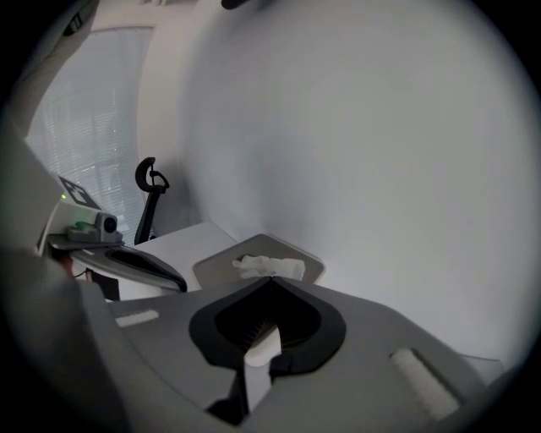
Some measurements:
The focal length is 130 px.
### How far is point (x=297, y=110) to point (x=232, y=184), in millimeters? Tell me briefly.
Estimated: 209 mm.

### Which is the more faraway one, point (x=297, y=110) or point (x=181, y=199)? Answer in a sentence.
My answer is point (x=181, y=199).

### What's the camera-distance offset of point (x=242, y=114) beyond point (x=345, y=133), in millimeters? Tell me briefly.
Just about 98 mm.

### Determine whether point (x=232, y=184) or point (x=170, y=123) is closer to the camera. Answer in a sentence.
The nearer one is point (x=232, y=184).

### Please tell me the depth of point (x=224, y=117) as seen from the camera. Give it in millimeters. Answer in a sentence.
The depth is 247 mm.

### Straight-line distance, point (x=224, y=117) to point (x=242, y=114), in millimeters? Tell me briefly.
About 80 mm.

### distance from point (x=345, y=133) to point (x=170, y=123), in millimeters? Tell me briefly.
roughly 1188 mm

